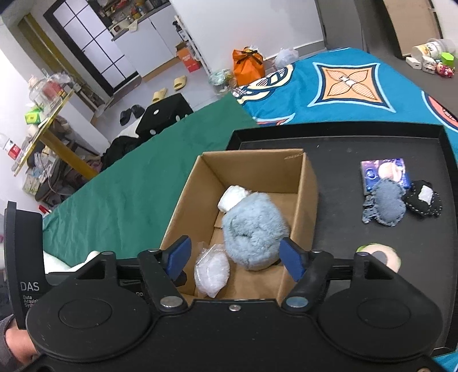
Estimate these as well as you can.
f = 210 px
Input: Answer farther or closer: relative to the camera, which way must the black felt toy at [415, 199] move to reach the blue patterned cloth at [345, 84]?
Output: farther
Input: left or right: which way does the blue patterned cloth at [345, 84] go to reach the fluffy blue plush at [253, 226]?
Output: left
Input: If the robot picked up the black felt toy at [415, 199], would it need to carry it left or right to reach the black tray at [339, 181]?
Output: left
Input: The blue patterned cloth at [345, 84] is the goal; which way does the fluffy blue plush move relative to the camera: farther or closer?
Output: farther
